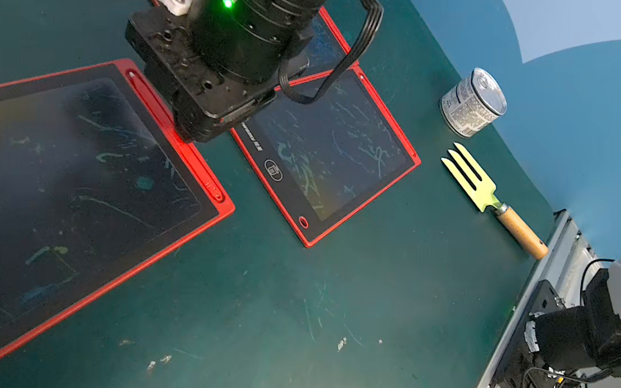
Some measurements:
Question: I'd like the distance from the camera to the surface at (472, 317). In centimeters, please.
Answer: Roughly 40.0 cm from the viewpoint.

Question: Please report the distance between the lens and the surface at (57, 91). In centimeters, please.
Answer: It's roughly 27.0 cm from the lens.

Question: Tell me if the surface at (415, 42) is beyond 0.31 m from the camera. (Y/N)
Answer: Y

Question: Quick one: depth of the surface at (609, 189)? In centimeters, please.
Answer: I'd estimate 56.7 cm.

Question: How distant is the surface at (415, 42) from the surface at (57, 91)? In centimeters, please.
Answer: Approximately 48.3 cm.

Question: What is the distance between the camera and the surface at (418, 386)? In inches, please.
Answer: The camera is 13.0 in from the surface at (418, 386).

